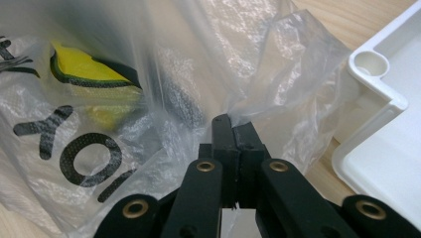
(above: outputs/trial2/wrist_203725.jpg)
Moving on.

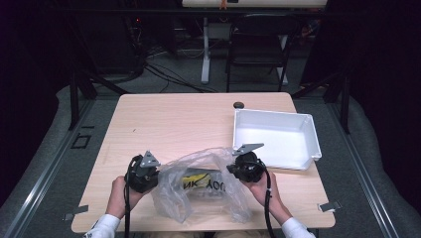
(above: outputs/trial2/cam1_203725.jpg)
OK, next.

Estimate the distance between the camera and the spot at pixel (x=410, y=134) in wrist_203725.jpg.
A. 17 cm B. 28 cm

A. 17 cm

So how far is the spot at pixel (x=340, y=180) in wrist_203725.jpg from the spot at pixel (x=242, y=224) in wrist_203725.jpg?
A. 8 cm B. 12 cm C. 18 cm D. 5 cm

A. 8 cm

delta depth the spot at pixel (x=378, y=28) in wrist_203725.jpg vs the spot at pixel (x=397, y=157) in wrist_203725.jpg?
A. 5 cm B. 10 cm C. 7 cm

A. 5 cm

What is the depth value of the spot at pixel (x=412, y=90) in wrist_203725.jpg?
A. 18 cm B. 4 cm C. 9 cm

A. 18 cm

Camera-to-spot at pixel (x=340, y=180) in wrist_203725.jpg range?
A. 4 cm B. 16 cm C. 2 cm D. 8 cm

B. 16 cm

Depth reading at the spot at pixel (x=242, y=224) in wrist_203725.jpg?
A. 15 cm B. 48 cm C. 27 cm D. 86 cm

A. 15 cm

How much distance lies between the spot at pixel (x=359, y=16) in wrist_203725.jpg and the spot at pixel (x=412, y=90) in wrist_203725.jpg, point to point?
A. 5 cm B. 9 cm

B. 9 cm

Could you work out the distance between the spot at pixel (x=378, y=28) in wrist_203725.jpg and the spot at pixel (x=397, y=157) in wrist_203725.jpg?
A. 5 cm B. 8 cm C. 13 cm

C. 13 cm

